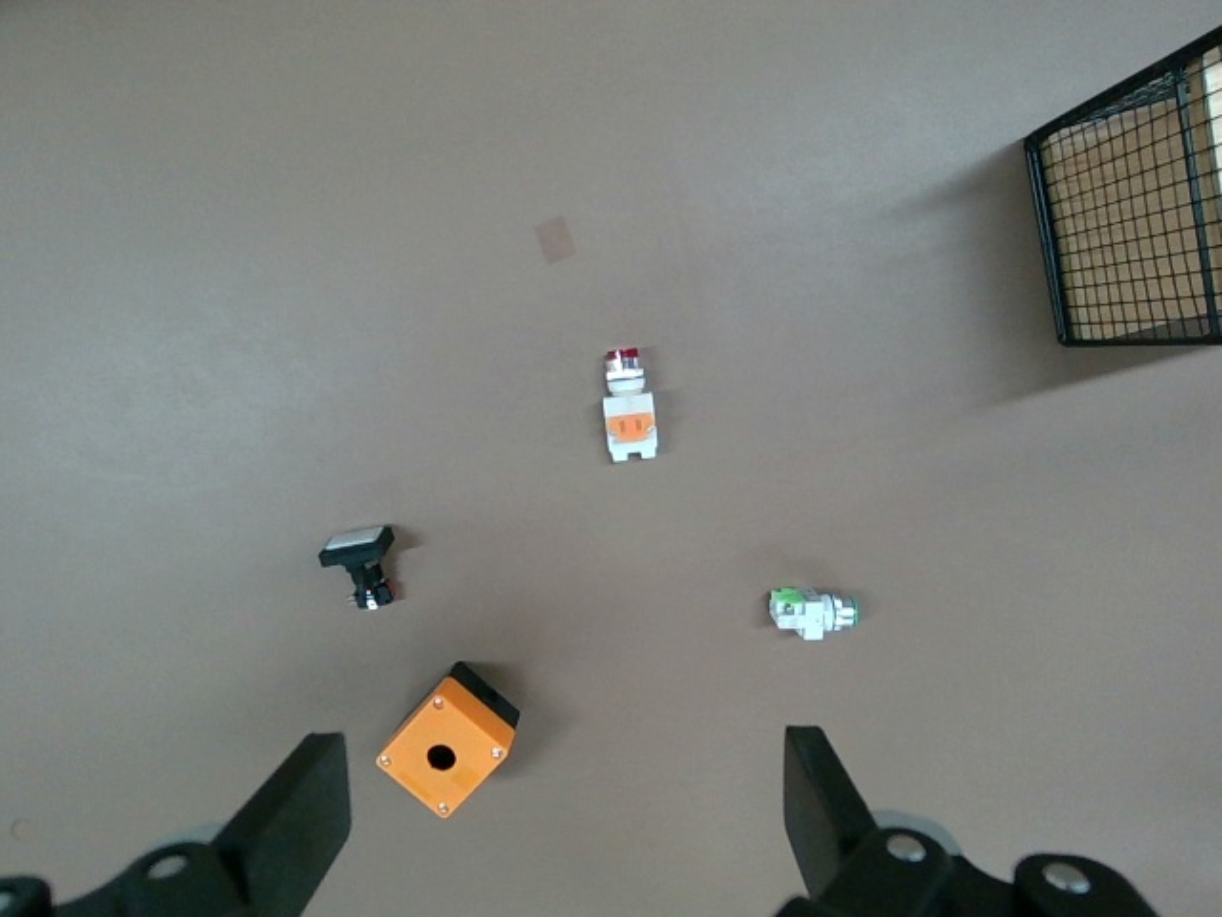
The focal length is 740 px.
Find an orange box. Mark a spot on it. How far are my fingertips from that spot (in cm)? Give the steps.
Where the fingertips would meet: at (570, 746), depth ≈ 16.4 cm
Orange box: at (455, 740), depth ≈ 55.6 cm
Ahead = object depth - fingertip depth = 55.6 - 16.4 = 39.2 cm
Right of the fingertips ≈ -11.2 cm
Down from the fingertips ≈ 14.4 cm
Distance = √(ahead² + right² + down²) = √(39.2² + (-11.2)² + 14.4²) = 43.2 cm
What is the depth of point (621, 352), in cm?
54.9
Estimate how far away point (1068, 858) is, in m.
0.099
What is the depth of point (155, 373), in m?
0.577
